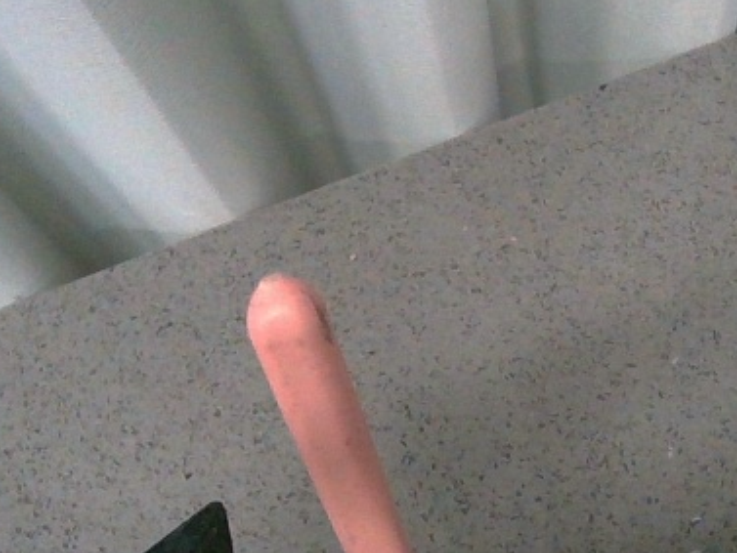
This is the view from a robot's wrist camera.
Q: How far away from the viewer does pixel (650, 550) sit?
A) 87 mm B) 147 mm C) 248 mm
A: C
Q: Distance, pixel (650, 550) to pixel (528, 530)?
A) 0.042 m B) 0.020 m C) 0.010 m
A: A
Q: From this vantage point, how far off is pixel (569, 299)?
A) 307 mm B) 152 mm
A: A
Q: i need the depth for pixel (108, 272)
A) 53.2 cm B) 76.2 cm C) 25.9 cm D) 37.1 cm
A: D
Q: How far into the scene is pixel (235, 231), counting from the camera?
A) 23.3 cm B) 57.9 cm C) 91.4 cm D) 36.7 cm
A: D
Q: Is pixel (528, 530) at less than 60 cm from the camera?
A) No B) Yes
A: B
